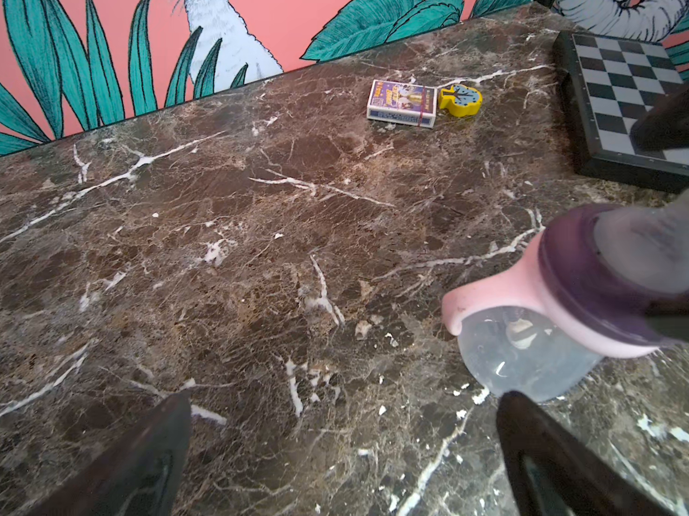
Report the distance the bottle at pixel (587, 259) lies ahead of the fingertips along the gripper's heading. Round it.
5 cm.

What lateral correction lines the TCP up with the bottle? Round it.
11 cm to the right.

